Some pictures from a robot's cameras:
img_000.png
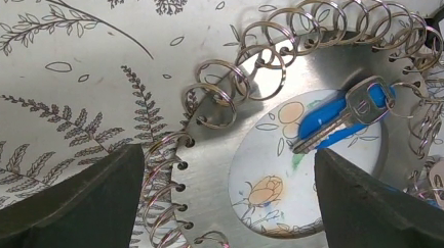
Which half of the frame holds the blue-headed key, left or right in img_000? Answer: right
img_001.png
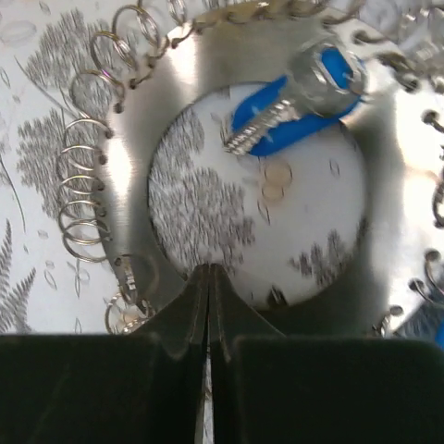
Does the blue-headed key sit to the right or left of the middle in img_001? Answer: right
